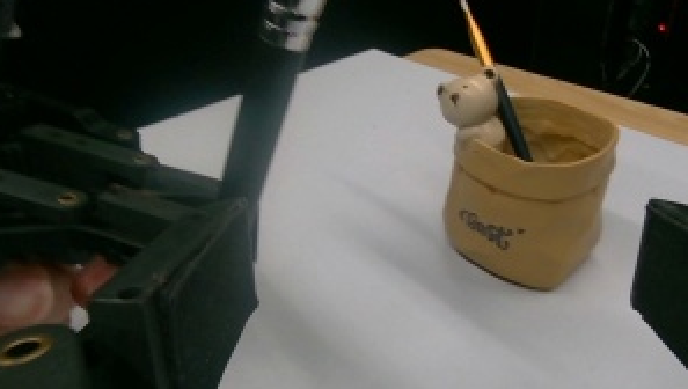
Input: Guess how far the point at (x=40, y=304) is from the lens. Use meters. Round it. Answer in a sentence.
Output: The camera is separated from the point at (x=40, y=304) by 0.15 m.
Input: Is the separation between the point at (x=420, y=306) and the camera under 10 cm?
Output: No
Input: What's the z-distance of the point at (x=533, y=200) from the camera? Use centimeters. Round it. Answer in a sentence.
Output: The camera sees the point at (x=533, y=200) at a depth of 22 cm.
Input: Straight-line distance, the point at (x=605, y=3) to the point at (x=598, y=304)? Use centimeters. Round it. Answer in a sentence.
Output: Between the point at (x=605, y=3) and the point at (x=598, y=304), the distance is 141 cm.
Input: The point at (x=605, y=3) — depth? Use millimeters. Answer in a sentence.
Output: The distance from the camera to the point at (x=605, y=3) is 1362 mm.
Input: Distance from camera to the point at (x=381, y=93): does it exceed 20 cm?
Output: Yes
